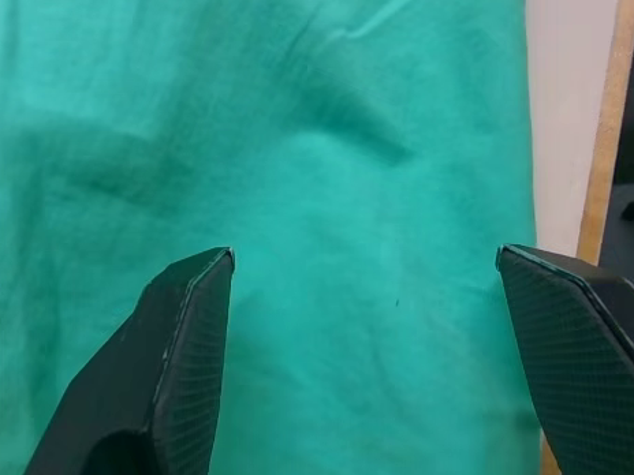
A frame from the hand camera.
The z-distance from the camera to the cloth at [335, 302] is 10.7 centimeters.
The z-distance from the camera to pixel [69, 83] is 9.6 centimeters.
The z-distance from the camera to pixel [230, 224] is 10.8 centimeters.
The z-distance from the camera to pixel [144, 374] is 6.4 centimeters.
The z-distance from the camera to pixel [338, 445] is 10.1 centimeters.
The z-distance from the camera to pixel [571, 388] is 7.6 centimeters.
